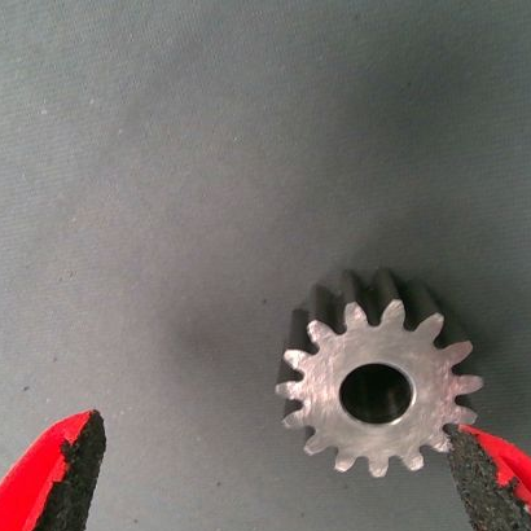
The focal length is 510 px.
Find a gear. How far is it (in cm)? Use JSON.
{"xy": [371, 382], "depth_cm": 11.7}
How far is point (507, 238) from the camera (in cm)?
11.2
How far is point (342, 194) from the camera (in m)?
0.115
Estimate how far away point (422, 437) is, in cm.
10.9
